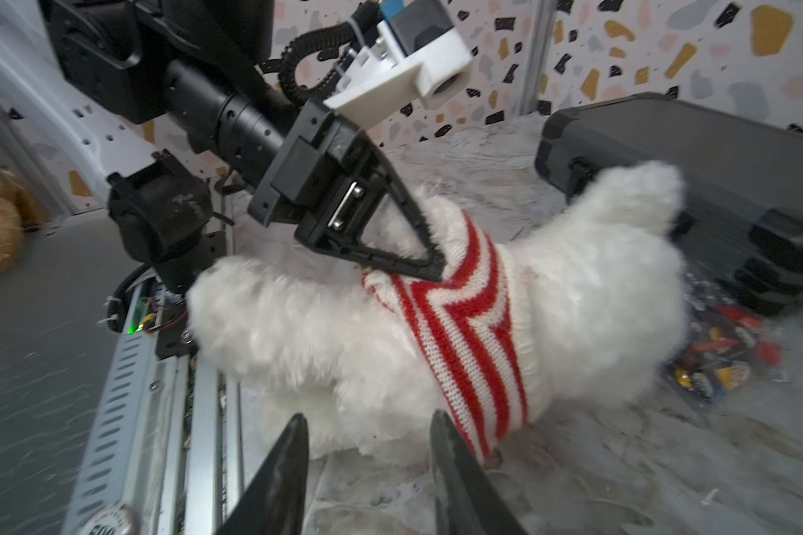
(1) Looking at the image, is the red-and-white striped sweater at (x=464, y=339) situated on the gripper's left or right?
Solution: right
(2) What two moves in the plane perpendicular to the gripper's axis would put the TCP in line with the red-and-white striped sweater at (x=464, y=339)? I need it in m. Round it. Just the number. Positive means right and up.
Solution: 0.05, -0.02
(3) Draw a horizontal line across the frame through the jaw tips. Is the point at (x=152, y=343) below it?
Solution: no
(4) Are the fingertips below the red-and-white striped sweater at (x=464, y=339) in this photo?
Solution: yes
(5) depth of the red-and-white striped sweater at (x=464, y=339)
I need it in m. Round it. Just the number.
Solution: 0.16
